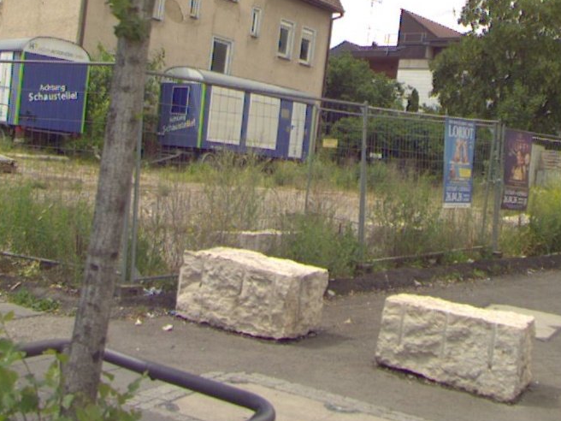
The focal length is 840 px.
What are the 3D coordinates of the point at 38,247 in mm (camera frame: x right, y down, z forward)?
(-2318, 339, 8086)

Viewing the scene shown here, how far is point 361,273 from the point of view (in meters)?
9.89

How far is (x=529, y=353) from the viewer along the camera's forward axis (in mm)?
5787

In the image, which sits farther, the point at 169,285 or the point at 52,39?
the point at 52,39

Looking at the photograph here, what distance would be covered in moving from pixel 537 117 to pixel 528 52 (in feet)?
10.9

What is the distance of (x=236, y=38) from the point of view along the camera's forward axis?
3224cm

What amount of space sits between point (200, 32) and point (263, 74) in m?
3.81

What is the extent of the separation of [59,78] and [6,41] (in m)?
2.27

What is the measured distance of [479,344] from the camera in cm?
586

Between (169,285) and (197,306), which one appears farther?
(169,285)

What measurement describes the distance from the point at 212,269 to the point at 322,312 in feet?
3.18

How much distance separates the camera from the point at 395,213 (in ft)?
35.2

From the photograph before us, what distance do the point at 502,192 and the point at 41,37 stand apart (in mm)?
19646

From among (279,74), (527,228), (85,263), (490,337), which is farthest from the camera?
(279,74)

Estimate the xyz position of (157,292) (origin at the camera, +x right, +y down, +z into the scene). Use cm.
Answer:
(-111, 71, 766)

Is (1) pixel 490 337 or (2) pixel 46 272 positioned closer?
(1) pixel 490 337

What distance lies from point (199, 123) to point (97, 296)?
63.8ft

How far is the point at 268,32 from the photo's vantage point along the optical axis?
110ft

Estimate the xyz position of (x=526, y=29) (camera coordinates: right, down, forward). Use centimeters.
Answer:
(1251, -888, 4282)

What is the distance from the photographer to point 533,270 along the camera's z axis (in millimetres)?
12165

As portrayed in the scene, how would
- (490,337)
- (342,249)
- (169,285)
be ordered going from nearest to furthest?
(490,337) < (169,285) < (342,249)

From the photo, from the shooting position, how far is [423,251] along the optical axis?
1100 cm

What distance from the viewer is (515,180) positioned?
1289cm
